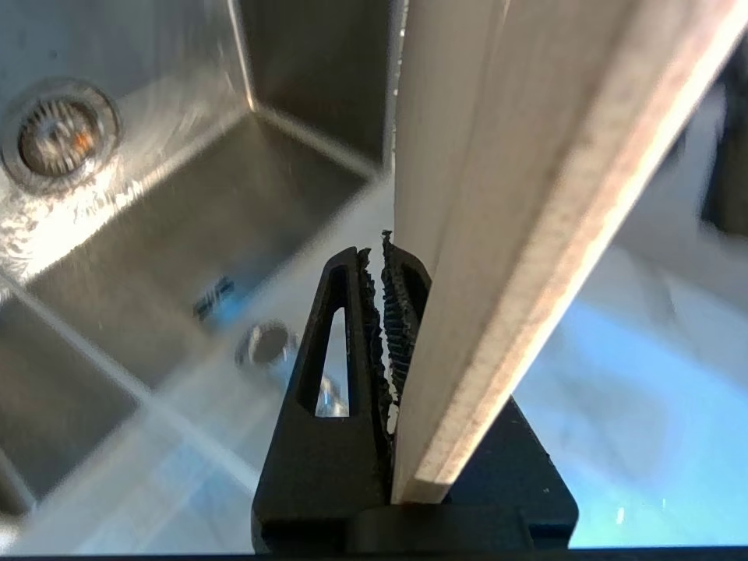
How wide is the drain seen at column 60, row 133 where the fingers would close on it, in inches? 4.6 inches.
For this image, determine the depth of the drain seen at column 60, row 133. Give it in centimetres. 48.1 centimetres.
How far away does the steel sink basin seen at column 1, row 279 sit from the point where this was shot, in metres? 0.509 metres.
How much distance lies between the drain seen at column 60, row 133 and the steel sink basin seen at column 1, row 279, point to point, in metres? 0.162 metres.
